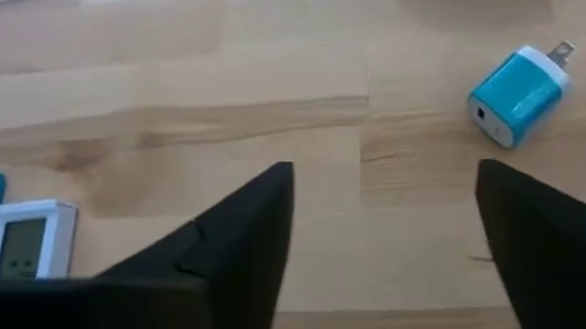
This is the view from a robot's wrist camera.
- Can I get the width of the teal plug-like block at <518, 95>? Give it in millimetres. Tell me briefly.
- I'd say 28 mm.
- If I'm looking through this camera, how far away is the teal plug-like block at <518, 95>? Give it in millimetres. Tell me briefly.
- It's about 192 mm away.
